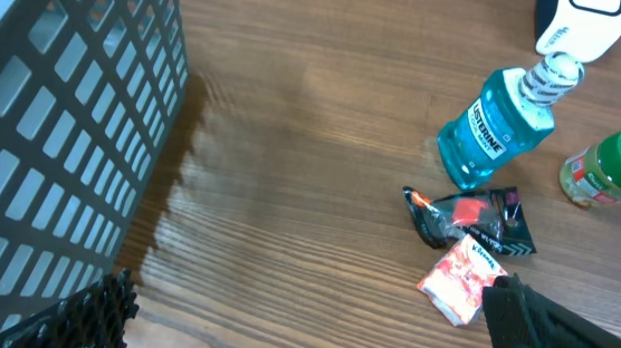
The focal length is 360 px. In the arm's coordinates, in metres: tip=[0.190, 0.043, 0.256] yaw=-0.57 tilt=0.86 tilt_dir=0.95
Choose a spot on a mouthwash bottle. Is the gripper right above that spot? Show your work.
Mouthwash bottle: at (502, 127)
Spot straight below the gripper: (286, 316)
Error right in the image ≈ 0.184 m
Error up in the image ≈ 0.155 m
Image right, in the arm's axes = (cos(yaw), sin(yaw)) = (cos(-0.57), sin(-0.57)) = (0.842, -0.540)
Image up, in the arm's axes = (-sin(yaw), cos(yaw)) = (0.540, 0.842)
Move = error right * image right + error up * image up = 0.184 * (0.842, -0.540) + 0.155 * (0.540, 0.842) = (0.239, 0.031) m
Goal = tip + move = (0.190, 0.043) + (0.239, 0.031) = (0.429, 0.074) m
Distance to move = sqrt(0.239^2 + 0.031^2) = 0.241 m
Lined up (within 0.02 m)? 0.241 >= 0.02, so no
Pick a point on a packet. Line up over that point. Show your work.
Packet: at (481, 212)
Spot straight below the gripper: (286, 316)
Error right in the image ≈ 0.201 m
Error up in the image ≈ 0.103 m
Image right, in the arm's axes = (cos(yaw), sin(yaw)) = (cos(-0.57), sin(-0.57)) = (0.842, -0.540)
Image up, in the arm's axes = (-sin(yaw), cos(yaw)) = (0.540, 0.842)
Move = error right * image right + error up * image up = 0.201 * (0.842, -0.540) + 0.103 * (0.540, 0.842) = (0.225, -0.022) m
Goal = tip + move = (0.190, 0.043) + (0.225, -0.022) = (0.415, 0.021) m
Distance to move = sqrt(0.225^2 + (-0.022)^2) = 0.226 m
Already lined up (within 0.02 m)? 0.226 >= 0.02, so no
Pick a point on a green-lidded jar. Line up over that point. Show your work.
Green-lidded jar: at (613, 173)
Spot straight below the gripper: (286, 316)
Error right in the image ≈ 0.321 m
Error up in the image ≈ 0.133 m
Image right, in the arm's axes = (cos(yaw), sin(yaw)) = (cos(-0.57), sin(-0.57)) = (0.842, -0.540)
Image up, in the arm's axes = (-sin(yaw), cos(yaw)) = (0.540, 0.842)
Move = error right * image right + error up * image up = 0.321 * (0.842, -0.540) + 0.133 * (0.540, 0.842) = (0.342, -0.061) m
Goal = tip + move = (0.190, 0.043) + (0.342, -0.061) = (0.532, -0.018) m
Distance to move = sqrt(0.342^2 + (-0.061)^2) = 0.347 m
Already lined up (within 0.02 m)? 0.347 >= 0.02, so no
